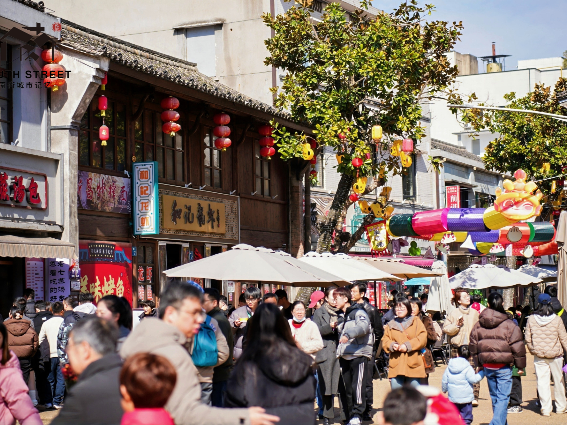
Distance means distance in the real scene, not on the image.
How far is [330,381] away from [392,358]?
1289 millimetres

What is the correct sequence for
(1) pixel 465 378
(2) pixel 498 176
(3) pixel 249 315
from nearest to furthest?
1. (1) pixel 465 378
2. (3) pixel 249 315
3. (2) pixel 498 176

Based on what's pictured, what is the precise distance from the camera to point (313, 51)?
1862 cm

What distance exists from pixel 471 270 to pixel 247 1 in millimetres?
11344

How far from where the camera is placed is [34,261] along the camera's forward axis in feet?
46.9

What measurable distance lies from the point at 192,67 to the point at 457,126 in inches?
973

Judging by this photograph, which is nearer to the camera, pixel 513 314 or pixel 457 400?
pixel 457 400

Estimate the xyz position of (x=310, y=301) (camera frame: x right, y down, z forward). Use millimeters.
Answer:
(646, 2161, 19120)

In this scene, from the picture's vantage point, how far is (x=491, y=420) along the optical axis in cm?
1025

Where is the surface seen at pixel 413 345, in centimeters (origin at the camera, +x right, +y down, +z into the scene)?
(157, 160, 952)

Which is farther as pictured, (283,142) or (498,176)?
(498,176)

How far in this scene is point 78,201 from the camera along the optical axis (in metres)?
15.3

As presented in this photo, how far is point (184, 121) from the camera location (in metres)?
19.0

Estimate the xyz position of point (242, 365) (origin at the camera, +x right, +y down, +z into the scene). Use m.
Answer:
(-0.26, 0.97, 4.99)

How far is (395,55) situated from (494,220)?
14.6ft

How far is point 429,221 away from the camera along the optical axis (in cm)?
1934

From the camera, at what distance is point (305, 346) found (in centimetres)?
933

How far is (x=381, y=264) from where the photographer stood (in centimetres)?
1720

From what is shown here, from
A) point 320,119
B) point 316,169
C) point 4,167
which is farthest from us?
point 316,169

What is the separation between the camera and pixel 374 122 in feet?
60.8

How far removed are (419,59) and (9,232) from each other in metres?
9.62

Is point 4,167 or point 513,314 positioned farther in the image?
point 513,314

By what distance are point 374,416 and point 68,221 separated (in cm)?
671
